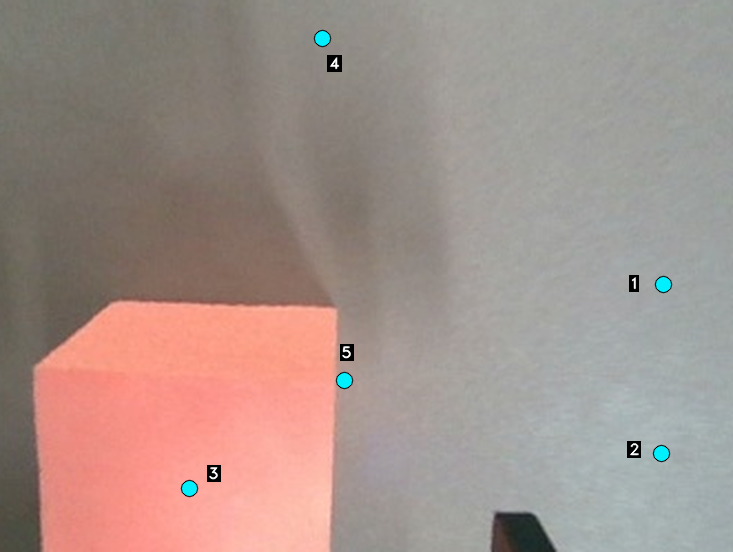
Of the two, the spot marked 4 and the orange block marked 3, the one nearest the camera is the orange block marked 3.
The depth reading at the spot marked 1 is 22 cm.
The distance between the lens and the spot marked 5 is 23 cm.
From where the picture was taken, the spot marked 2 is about 23 cm away.
